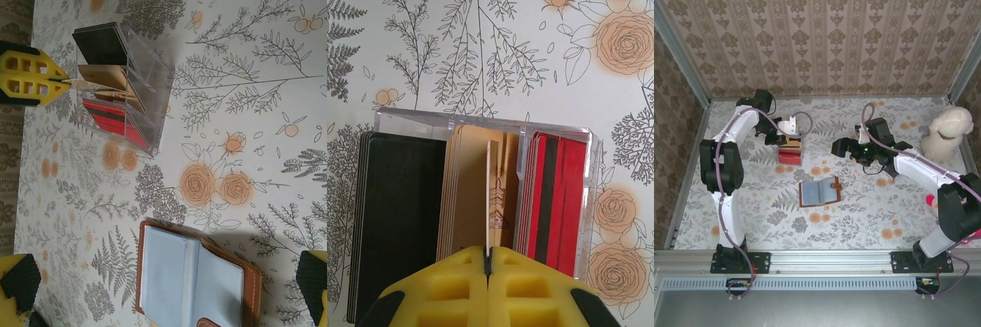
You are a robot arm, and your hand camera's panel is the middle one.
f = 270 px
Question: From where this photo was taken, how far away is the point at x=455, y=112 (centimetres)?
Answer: Close to 17.9 centimetres.

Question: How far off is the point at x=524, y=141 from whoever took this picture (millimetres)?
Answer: It's 125 millimetres away.

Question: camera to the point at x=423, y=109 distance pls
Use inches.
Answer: I'd estimate 7.1 inches.

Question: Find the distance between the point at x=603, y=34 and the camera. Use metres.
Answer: About 0.170 metres.

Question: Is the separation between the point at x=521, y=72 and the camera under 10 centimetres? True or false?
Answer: false

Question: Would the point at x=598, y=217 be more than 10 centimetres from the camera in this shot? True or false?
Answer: true

